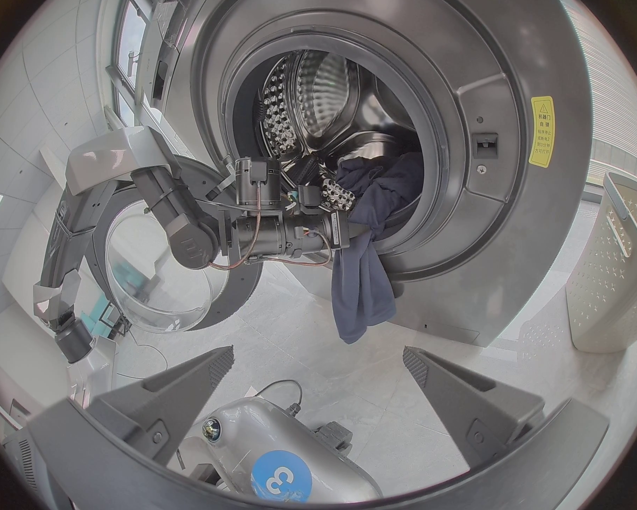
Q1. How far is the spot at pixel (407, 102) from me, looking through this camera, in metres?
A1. Approx. 0.109 metres.

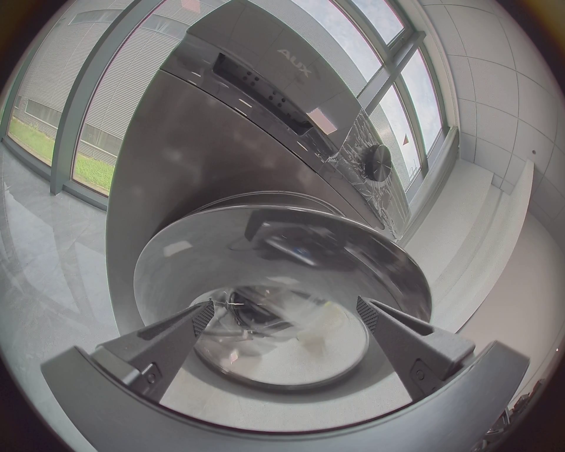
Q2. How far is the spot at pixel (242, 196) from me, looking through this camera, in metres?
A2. Approx. 0.174 metres.

